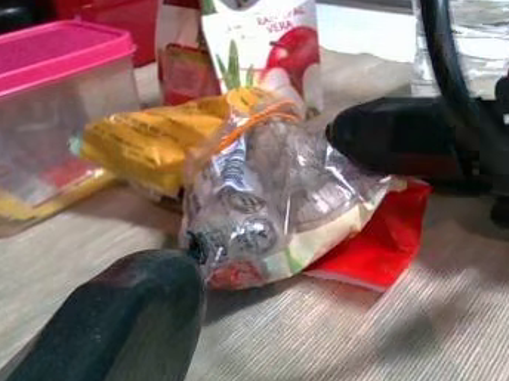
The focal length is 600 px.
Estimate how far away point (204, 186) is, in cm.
20.0
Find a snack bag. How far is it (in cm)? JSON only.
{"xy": [237, 21], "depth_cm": 28.6}
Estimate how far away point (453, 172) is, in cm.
20.7
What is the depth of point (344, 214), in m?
0.203
